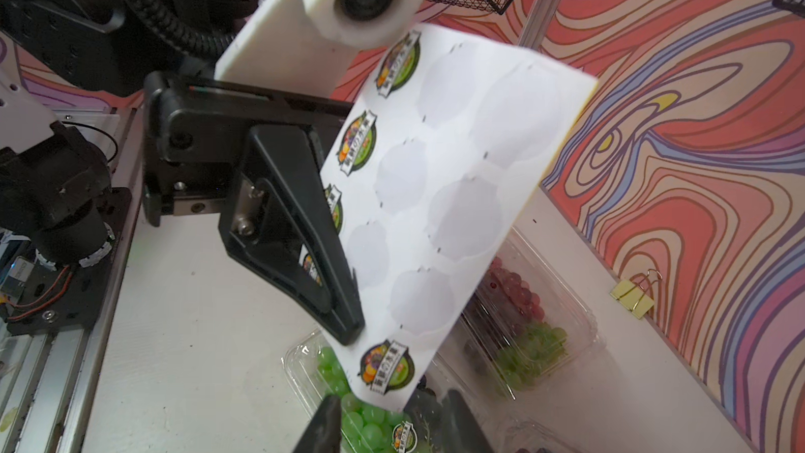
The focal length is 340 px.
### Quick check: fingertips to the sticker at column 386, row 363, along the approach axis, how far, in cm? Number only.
2.4

